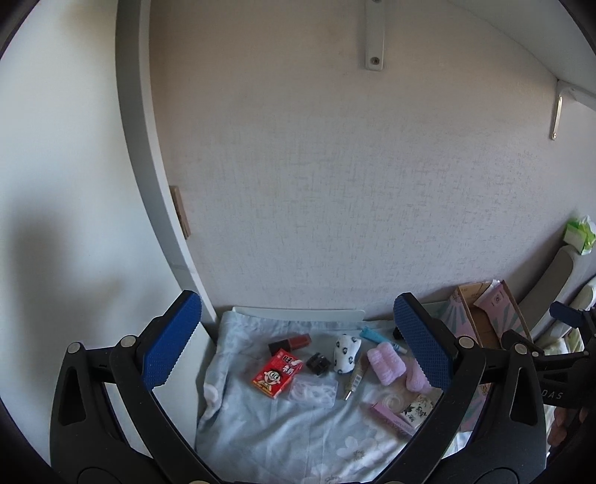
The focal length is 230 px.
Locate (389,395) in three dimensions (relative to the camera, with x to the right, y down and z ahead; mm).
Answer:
(174, 304, 335)

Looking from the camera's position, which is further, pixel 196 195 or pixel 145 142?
pixel 196 195

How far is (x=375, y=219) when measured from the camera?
0.314 meters

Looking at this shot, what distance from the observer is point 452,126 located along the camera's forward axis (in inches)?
8.81

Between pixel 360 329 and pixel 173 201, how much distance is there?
1.452ft

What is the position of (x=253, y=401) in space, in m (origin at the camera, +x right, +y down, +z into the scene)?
(-0.076, 0.283, 0.312)

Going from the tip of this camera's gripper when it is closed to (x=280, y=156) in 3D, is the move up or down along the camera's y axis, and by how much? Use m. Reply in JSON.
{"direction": "up", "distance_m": 0.132}

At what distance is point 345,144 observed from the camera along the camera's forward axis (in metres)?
0.253

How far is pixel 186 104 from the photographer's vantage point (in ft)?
0.734

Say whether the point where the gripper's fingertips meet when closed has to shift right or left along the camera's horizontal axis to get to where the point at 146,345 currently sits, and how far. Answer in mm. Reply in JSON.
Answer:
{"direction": "left", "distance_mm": 57}

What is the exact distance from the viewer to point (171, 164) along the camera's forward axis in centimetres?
27.0

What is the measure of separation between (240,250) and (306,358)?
244 millimetres

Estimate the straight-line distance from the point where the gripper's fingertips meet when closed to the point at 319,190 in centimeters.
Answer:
18.8

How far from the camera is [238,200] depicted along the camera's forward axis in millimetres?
303

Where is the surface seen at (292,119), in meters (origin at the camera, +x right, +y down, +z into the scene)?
(-0.007, -0.134, 0.239)

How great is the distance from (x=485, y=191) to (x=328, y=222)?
0.268 meters

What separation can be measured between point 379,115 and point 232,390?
46.8cm

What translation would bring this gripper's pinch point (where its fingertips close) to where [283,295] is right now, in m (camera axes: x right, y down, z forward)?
(-0.028, 0.075, 0.285)

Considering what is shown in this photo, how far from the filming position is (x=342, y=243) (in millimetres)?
342

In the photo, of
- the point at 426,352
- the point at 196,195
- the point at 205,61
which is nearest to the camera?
the point at 426,352

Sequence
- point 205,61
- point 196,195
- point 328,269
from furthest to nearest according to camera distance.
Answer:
1. point 328,269
2. point 196,195
3. point 205,61

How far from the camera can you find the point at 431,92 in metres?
0.202

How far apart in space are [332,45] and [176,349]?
291 mm

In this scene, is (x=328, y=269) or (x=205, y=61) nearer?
(x=205, y=61)

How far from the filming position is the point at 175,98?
217 mm

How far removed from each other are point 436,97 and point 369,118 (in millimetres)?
97

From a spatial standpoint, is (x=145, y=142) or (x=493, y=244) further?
(x=493, y=244)
